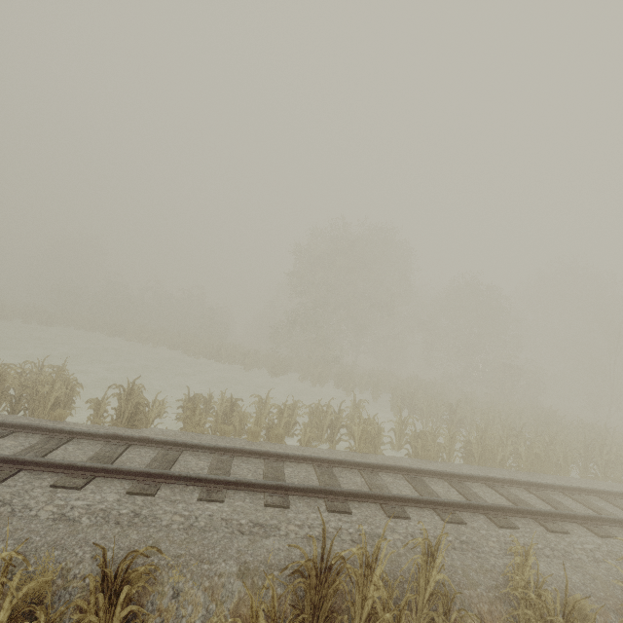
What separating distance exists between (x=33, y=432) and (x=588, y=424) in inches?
923

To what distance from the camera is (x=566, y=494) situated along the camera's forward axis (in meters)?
8.80

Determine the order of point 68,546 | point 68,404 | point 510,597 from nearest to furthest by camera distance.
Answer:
1. point 68,546
2. point 510,597
3. point 68,404

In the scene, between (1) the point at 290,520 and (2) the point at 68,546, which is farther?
(1) the point at 290,520

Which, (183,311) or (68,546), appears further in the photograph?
(183,311)

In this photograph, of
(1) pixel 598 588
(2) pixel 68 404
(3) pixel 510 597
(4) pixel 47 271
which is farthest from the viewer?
(4) pixel 47 271

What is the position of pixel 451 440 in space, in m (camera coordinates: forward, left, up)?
(11.48, -5.15, -4.75)

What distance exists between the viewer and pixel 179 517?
5230mm

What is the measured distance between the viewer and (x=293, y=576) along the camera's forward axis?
4.54 metres

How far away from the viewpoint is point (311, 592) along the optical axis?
3.94 metres

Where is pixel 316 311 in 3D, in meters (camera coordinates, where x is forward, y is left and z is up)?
(27.91, -0.48, 0.04)

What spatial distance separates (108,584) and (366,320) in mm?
27766

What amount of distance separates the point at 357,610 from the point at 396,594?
97 centimetres

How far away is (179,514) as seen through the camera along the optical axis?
5.27 metres

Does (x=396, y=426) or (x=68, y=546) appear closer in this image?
(x=68, y=546)

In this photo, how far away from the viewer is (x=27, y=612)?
3.57 m

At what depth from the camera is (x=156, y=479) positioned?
5.96m

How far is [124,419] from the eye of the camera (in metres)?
9.48

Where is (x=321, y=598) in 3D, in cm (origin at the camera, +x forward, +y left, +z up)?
(401, -13, -369)

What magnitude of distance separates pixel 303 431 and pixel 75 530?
22.2 feet
